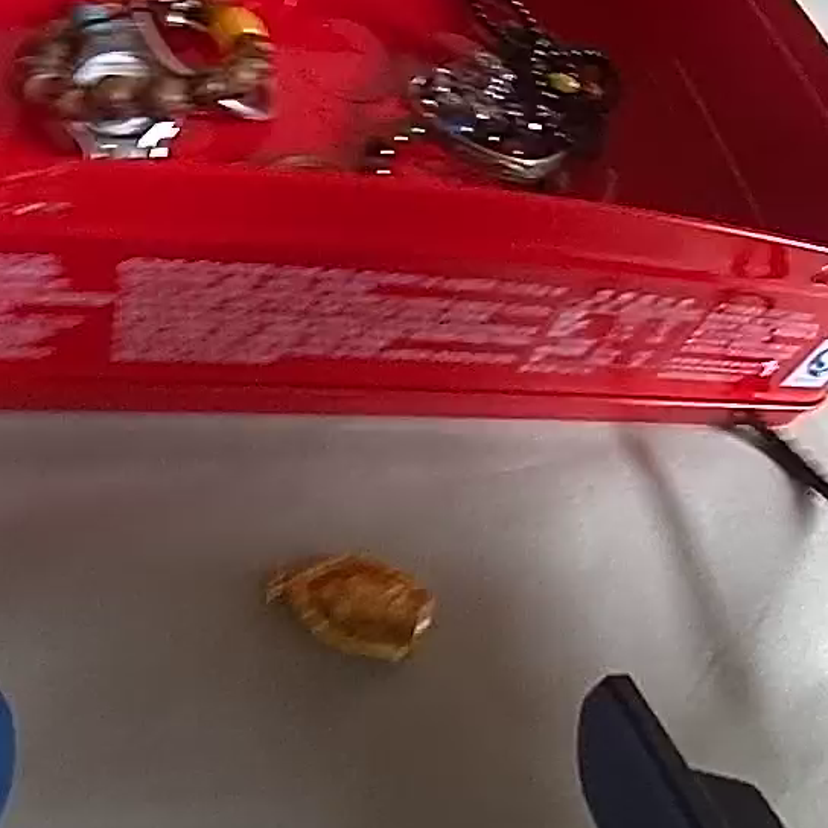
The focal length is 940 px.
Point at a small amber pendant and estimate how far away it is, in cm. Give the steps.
Location: (350, 606)
Edge pixels: (278, 569), (423, 635)
Size in the image = sqrt((423 - 278)^2 + (635 - 569)^2) = 159 px
Real size ≈ 3.0 cm
Distance = focal length * real size / size in the image = 940 * 3.0 / 159 = 17.7 cm
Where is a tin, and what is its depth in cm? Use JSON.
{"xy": [340, 329], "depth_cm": 17.0}
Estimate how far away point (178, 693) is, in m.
0.16
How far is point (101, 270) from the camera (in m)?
0.15
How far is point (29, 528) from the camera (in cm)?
17.1
